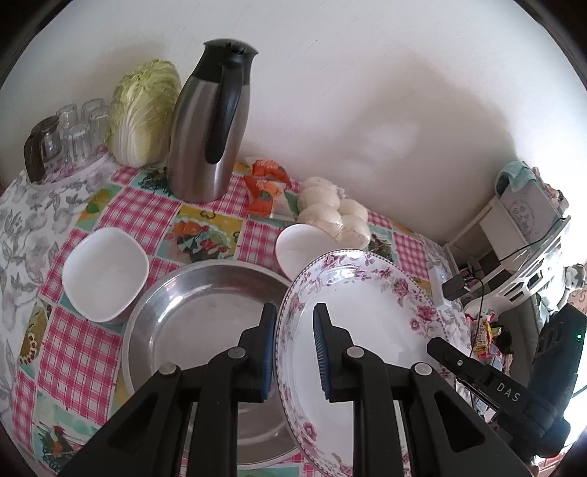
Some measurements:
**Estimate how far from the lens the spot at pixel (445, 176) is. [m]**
0.52m

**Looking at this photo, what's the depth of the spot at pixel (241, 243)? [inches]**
14in

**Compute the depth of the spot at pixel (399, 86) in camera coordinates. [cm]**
35cm

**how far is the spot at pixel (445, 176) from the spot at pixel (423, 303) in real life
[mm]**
533mm

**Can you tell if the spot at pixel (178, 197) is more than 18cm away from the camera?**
yes

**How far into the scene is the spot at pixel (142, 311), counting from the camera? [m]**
0.19m

